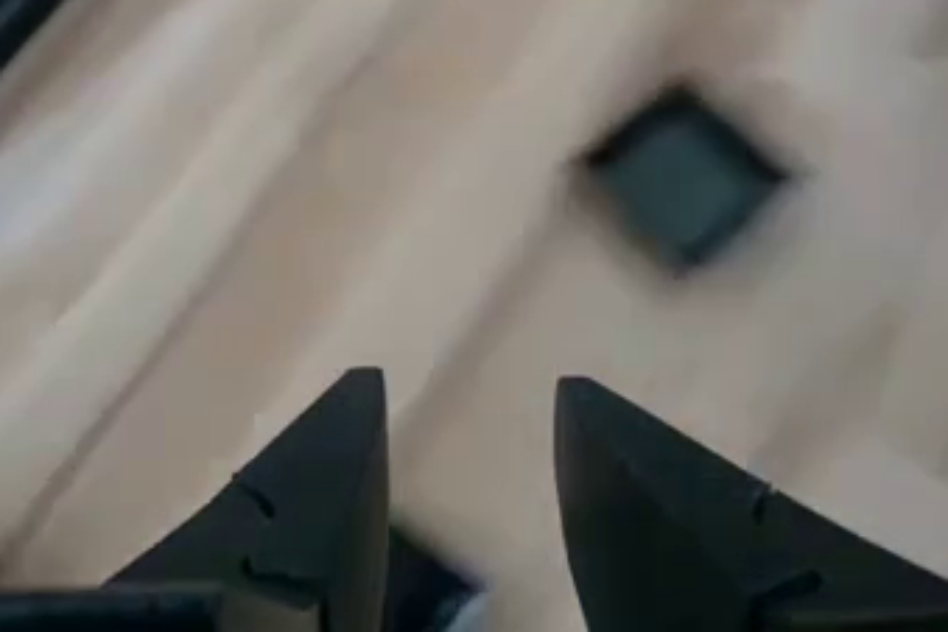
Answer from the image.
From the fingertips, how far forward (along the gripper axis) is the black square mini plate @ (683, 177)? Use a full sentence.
The approach depth from the fingertips to the black square mini plate @ (683, 177) is about 238 mm.
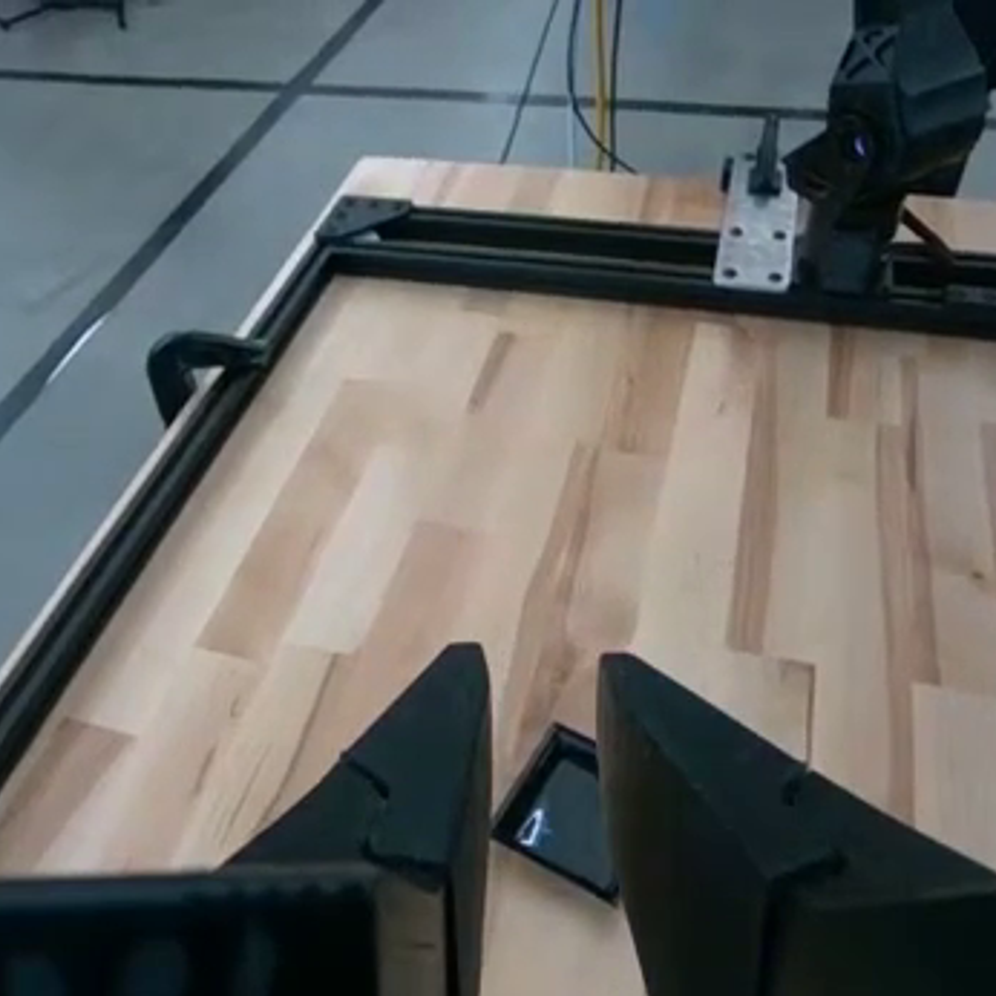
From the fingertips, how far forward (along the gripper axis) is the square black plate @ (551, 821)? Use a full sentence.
The approach depth from the fingertips to the square black plate @ (551, 821) is about 237 mm.
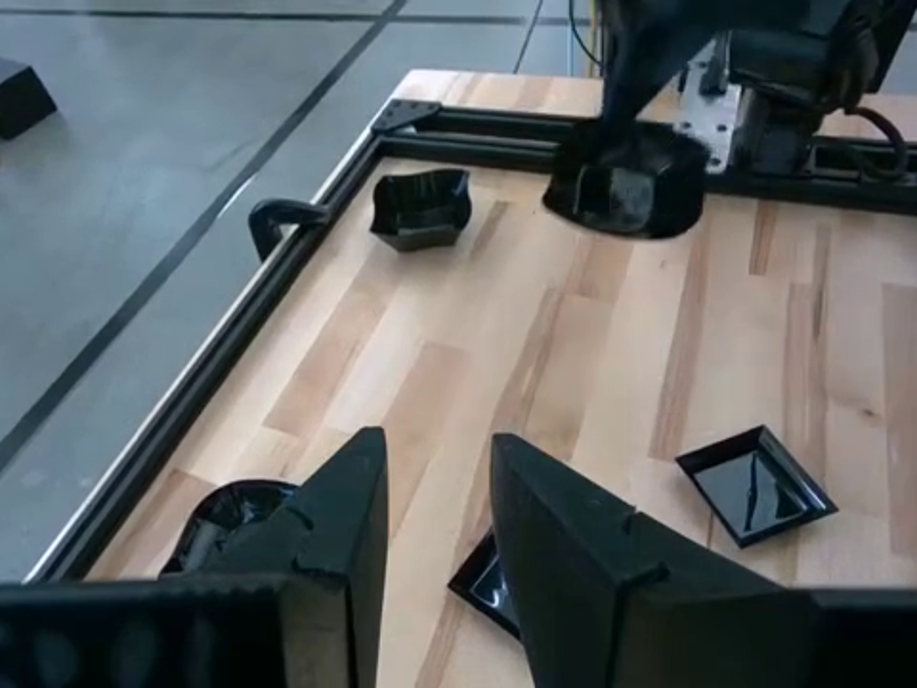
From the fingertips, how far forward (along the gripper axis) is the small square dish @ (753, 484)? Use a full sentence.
The approach depth from the fingertips to the small square dish @ (753, 484) is about 221 mm.
